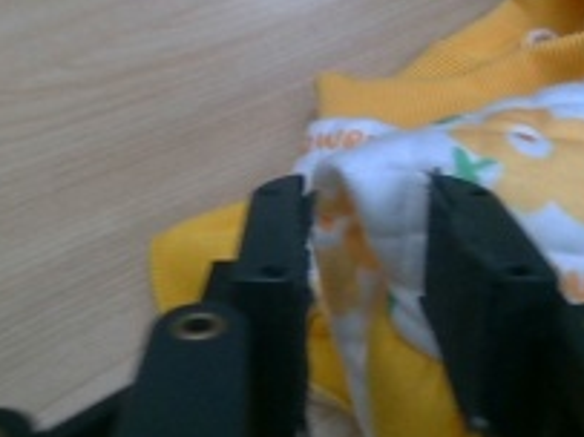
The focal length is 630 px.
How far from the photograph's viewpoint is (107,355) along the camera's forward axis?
0.158 metres

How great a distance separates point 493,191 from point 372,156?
0.020 meters

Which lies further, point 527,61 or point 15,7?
point 15,7

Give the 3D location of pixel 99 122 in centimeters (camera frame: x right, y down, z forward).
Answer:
(-6.0, -3.0, 19.4)

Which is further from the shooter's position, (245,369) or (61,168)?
(61,168)

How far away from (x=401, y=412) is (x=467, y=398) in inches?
0.88

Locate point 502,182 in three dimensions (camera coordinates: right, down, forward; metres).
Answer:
(0.032, -0.006, 0.096)

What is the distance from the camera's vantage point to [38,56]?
207mm

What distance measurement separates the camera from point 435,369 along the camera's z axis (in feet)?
0.327

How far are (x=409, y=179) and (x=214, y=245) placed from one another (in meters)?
0.072

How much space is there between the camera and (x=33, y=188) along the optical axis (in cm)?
18.2

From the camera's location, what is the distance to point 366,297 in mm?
115

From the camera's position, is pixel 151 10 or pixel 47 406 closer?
pixel 47 406

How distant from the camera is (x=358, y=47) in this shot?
0.700ft

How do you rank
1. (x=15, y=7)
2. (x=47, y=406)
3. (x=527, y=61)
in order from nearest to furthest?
(x=47, y=406), (x=527, y=61), (x=15, y=7)

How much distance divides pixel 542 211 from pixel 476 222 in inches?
0.68

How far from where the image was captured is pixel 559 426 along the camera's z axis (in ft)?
0.233

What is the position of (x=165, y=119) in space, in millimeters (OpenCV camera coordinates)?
(-40, -31, 195)

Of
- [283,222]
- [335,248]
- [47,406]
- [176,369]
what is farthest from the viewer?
[47,406]

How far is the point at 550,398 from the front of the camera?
73 mm

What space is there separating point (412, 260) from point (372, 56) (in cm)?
12.7

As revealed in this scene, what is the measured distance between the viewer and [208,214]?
0.548 feet

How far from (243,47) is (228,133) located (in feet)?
0.122
